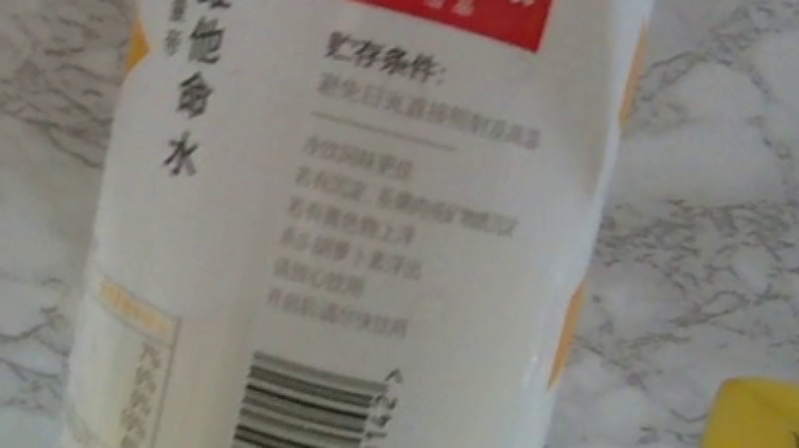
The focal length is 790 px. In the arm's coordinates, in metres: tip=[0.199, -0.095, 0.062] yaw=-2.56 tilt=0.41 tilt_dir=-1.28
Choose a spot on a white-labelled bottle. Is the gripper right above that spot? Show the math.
White-labelled bottle: at (341, 275)
Spot straight below the gripper: (326, 416)
Offset right in the image ≈ 0.000 m
Offset up in the image ≈ 0.022 m
Image right, in the arm's axes = (cos(yaw), sin(yaw)) = (cos(-2.56), sin(-2.56)) = (-0.836, -0.549)
Image up, in the arm's axes = (-sin(yaw), cos(yaw)) = (0.549, -0.836)
Move = offset right × image right + offset up × image up = 0.000 × (-0.836, -0.549) + 0.022 × (0.549, -0.836) = (0.012, -0.018) m
Goal = tip + move = (0.199, -0.095) + (0.012, -0.018) = (0.211, -0.113) m
Length of the move = √(0.012² + (-0.018)²) = 0.022 m
Lined up (within 0.02 m)? 0.022 ≥ 0.02, so no
